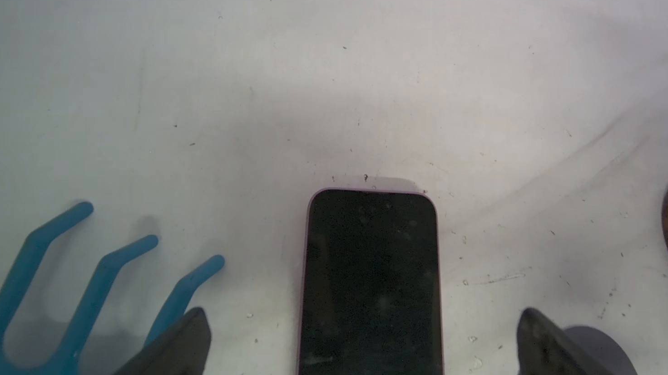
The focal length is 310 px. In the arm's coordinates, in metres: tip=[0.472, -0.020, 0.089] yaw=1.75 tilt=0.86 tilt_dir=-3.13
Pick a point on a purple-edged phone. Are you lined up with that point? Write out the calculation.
Purple-edged phone: at (369, 252)
Spot straight below the gripper: (344, 309)
Error right in the image ~ 0.013 m
Error up in the image ~ 0.024 m
Image right, in the arm's axes = (cos(yaw), sin(yaw)) = (cos(1.75), sin(1.75)) = (-0.178, 0.984)
Image up, in the arm's axes = (-sin(yaw), cos(yaw)) = (-0.984, -0.178)
Move = error right * image right + error up * image up = 0.013 * (-0.178, 0.984) + 0.024 * (-0.984, -0.178) = (-0.026, 0.009) m
New position = tip + move = (0.472, -0.020) + (-0.026, 0.009) = (0.446, -0.011) m
Length of the move = sqrt((-0.026)**2 + 0.009**2) = 0.028 m
Lined up (within 0.02 m)? 0.028 >= 0.02, so no
